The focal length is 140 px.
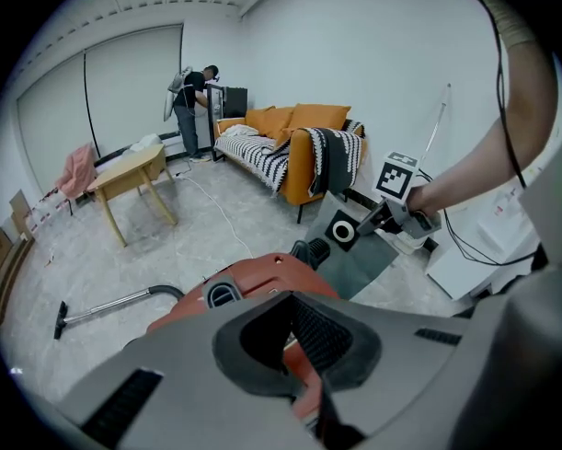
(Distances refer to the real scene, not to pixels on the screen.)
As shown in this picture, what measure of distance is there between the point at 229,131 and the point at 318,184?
135.3cm

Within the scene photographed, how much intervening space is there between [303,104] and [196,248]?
54.07 inches

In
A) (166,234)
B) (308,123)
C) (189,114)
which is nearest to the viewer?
(166,234)

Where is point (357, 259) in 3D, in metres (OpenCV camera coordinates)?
(0.201, 0.091, 0.333)

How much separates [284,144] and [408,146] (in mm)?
846

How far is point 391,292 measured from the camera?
0.556 m

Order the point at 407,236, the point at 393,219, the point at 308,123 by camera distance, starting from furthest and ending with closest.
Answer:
the point at 308,123, the point at 407,236, the point at 393,219

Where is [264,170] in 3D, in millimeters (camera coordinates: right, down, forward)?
(-106, -343, 845)

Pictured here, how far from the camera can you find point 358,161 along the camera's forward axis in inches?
32.68

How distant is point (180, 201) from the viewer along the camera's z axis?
107.0 centimetres

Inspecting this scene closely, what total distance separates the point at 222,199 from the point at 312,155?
0.816 m

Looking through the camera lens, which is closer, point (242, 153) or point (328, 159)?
point (328, 159)

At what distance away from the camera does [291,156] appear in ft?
2.088

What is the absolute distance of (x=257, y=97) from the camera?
1708mm

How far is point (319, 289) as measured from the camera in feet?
0.513

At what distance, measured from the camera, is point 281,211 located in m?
1.014

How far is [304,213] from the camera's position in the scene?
3.304ft

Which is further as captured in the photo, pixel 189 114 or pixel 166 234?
pixel 189 114

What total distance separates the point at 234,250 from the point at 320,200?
2.659 ft

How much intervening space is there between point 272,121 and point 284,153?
789mm

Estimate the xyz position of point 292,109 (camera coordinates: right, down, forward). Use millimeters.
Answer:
(97, -1038, 1041)

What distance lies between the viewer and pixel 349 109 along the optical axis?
2.439 ft

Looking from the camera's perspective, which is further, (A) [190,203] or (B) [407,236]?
(A) [190,203]
